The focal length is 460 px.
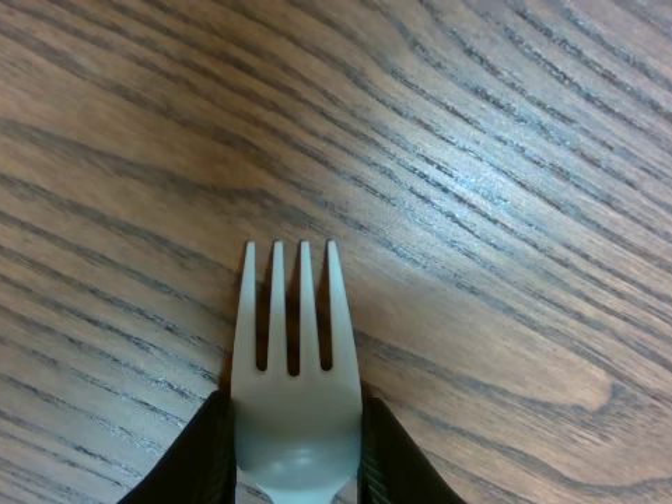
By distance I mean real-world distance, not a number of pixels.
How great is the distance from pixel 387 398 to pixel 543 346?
0.04m

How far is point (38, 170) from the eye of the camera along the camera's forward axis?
0.273 feet

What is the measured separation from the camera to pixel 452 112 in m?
0.09

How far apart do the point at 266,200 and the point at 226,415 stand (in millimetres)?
40

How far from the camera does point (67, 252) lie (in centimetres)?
8.7

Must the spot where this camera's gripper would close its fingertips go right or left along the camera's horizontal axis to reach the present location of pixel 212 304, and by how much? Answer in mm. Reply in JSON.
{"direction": "left", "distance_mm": 18}

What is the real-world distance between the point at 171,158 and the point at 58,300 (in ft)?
0.13

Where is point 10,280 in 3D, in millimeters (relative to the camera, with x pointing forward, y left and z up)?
(88, 67, -6)

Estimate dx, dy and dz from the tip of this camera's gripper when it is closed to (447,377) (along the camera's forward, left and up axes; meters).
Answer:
(0.004, -0.031, 0.007)

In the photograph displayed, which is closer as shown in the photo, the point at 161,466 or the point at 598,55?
the point at 161,466

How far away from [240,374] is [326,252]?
0.097ft

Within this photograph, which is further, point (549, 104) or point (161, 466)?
point (549, 104)

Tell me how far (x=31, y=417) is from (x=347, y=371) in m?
0.07

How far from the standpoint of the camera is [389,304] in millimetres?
94

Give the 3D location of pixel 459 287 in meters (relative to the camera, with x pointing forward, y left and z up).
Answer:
(0.094, -0.025, -0.007)

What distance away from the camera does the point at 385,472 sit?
0.219ft

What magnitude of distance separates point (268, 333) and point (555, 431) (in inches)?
2.65

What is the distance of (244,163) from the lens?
0.280ft

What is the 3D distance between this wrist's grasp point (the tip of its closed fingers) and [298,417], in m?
0.007

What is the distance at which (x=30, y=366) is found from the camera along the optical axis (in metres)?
0.09

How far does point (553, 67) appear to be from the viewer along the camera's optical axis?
0.09 m

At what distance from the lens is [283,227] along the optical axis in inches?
3.49

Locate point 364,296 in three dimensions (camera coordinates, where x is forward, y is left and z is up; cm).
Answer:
(9.3, -0.6, -0.9)
